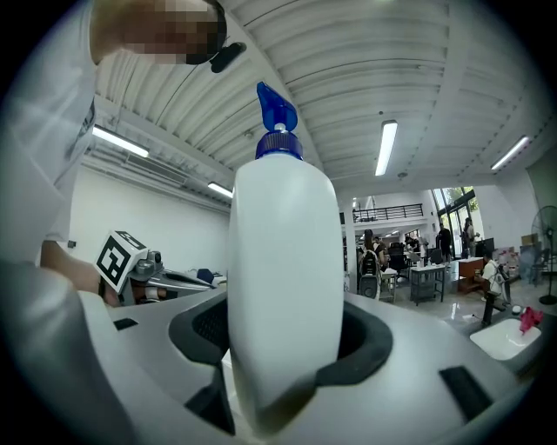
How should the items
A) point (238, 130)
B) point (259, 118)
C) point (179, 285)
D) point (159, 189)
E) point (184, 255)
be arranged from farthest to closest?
point (184, 255) → point (159, 189) → point (238, 130) → point (259, 118) → point (179, 285)

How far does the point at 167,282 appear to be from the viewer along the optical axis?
0.16m

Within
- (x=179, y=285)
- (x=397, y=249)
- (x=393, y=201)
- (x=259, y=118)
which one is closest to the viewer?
(x=179, y=285)

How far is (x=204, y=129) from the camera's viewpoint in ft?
4.90

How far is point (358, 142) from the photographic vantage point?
1673 millimetres

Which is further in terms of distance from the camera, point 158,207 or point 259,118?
point 158,207

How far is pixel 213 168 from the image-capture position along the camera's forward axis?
215.6 cm

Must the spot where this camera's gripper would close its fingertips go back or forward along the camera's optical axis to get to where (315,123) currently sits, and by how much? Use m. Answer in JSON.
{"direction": "forward", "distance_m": 1.370}

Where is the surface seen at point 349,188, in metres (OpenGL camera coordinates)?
(1.815, 0.885, -3.100)

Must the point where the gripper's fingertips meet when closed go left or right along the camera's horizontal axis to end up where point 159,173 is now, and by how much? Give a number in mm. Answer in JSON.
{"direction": "left", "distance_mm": 2343}

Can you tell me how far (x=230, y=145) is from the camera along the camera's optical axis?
6.091ft

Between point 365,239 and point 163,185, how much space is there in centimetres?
422.2

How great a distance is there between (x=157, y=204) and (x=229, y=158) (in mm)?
2119

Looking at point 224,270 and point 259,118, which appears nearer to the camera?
point 259,118

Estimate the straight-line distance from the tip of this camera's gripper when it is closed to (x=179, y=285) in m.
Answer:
0.17

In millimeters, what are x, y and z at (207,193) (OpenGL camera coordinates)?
(-2084, 850, -3524)

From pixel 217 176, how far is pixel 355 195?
335.6cm

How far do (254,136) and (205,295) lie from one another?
2124mm

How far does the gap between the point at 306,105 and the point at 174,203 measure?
3.51 metres

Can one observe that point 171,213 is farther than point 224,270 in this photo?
No

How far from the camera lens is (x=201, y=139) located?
5.425 feet

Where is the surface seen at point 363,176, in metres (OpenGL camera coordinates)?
(1.906, 1.032, -2.592)

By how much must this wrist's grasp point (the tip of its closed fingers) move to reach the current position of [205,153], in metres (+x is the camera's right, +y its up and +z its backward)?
(-1.269, 1.260, -1.865)

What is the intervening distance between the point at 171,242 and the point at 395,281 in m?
5.18

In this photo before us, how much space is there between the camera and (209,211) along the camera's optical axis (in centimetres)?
377.0

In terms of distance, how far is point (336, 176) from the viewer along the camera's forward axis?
270.3 cm

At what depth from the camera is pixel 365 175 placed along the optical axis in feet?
8.28
